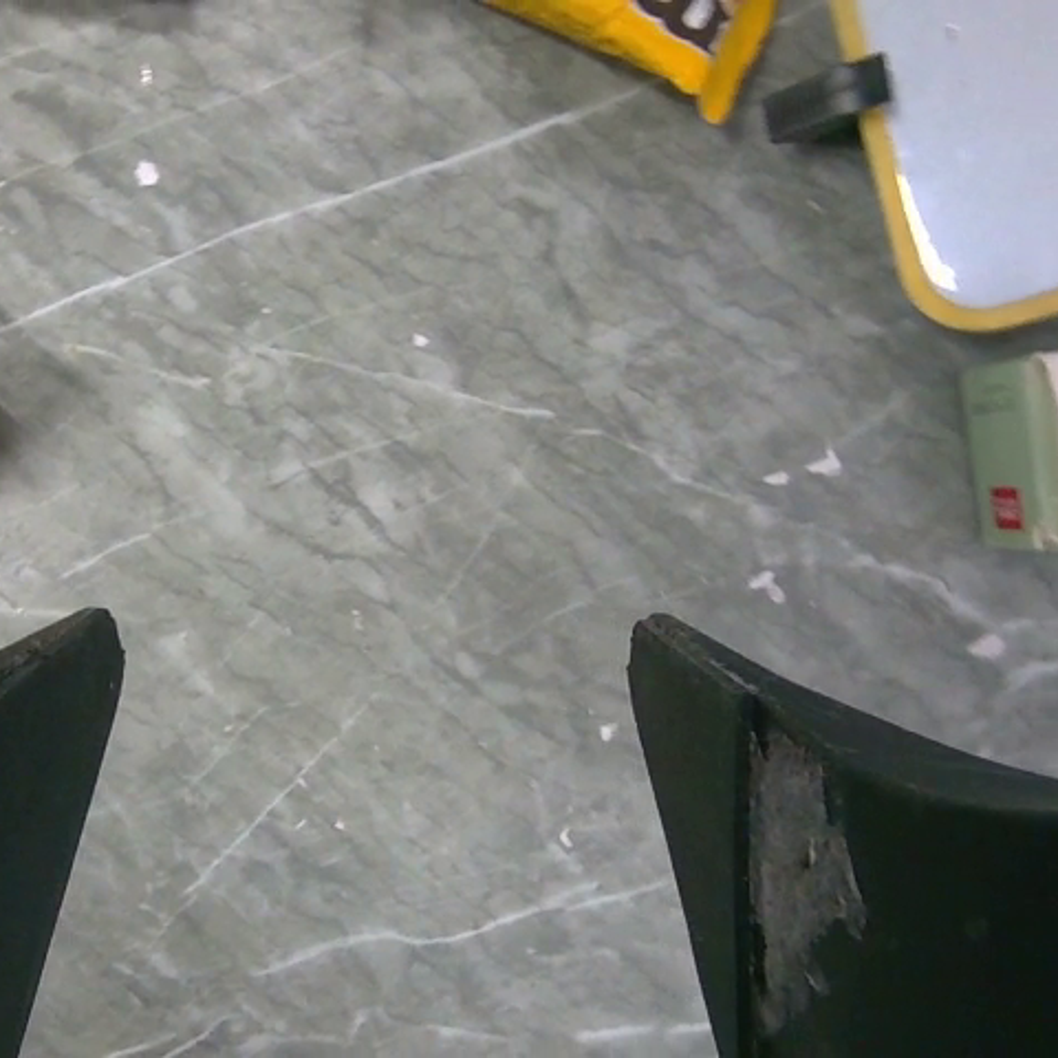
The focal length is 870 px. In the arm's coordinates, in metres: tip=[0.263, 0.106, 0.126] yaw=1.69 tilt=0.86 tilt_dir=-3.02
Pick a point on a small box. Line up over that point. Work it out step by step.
Small box: at (1030, 452)
Where the gripper would land: (397, 569)
Offset right in the image: about 0.176 m
Offset up in the image: about 0.034 m
Image right, in the arm's axes = (cos(yaw), sin(yaw)) = (cos(1.69), sin(1.69)) = (-0.119, 0.993)
Image up, in the arm's axes = (-sin(yaw), cos(yaw)) = (-0.993, -0.119)
Move = offset right * image right + offset up * image up = 0.176 * (-0.119, 0.993) + 0.034 * (-0.993, -0.119) = (-0.055, 0.171) m
Target = tip + move = (0.263, 0.106) + (-0.055, 0.171) = (0.208, 0.277) m
Length of the move = sqrt((-0.055)^2 + 0.171^2) = 0.180 m
Lined up already (within 0.02 m)? 0.180 >= 0.02, so no
